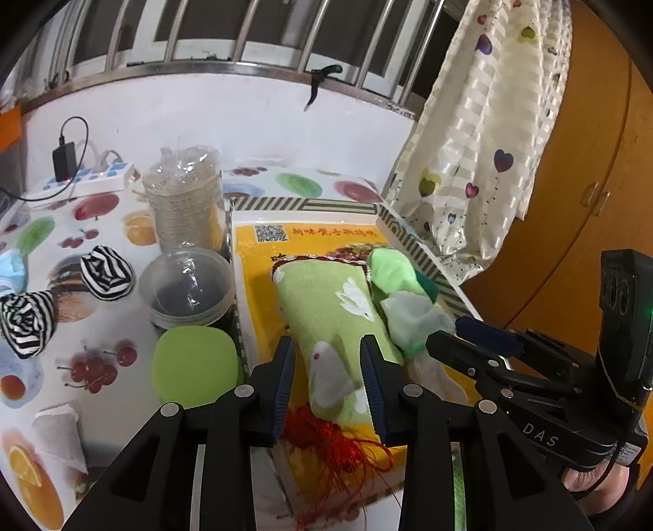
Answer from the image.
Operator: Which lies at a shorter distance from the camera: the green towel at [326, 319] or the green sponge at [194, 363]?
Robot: green sponge
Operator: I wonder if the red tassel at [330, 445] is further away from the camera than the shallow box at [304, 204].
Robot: no
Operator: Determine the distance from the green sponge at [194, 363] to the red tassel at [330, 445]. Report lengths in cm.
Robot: 9.5
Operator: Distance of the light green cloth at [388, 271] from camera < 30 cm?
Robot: yes
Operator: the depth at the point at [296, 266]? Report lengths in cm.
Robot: 17.9
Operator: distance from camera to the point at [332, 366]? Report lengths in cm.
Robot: 13.0
